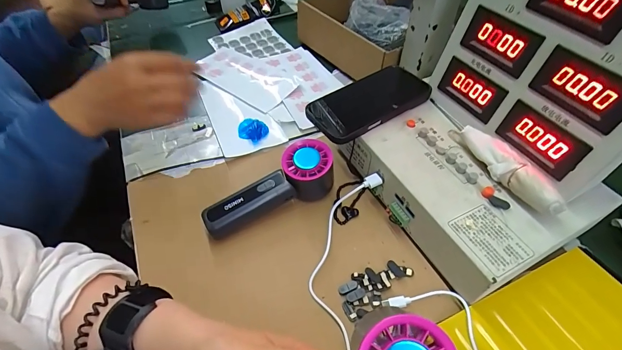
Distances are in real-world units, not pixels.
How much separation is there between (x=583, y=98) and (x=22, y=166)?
55.5 centimetres

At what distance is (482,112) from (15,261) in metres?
0.47

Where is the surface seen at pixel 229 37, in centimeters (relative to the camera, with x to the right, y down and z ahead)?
(-16.0, -27.0, 64.6)

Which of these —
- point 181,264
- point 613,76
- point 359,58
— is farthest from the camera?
point 359,58

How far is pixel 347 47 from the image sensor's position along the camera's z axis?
2.614 ft

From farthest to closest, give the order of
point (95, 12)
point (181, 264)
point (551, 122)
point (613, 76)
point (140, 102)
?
point (95, 12)
point (181, 264)
point (140, 102)
point (551, 122)
point (613, 76)

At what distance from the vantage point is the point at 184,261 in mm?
426

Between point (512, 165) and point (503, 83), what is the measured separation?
9.0cm

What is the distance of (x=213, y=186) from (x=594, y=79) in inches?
16.40

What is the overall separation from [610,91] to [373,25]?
35.9 cm

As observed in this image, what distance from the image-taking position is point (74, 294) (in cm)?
26.8

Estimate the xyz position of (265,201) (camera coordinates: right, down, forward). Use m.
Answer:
(-0.050, 0.028, 0.357)

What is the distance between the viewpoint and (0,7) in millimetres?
616

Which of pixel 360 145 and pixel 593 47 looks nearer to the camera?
pixel 593 47

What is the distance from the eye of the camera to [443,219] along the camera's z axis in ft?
1.11

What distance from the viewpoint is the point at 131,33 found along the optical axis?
689 millimetres

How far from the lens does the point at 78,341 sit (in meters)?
0.26

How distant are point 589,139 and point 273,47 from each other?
0.51 m

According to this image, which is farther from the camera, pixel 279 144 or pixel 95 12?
pixel 95 12

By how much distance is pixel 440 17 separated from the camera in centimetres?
40.5

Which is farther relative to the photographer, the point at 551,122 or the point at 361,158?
the point at 361,158

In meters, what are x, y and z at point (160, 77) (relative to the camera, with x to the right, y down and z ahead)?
(-0.167, -0.108, 0.363)

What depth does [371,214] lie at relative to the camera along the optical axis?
1.186 feet
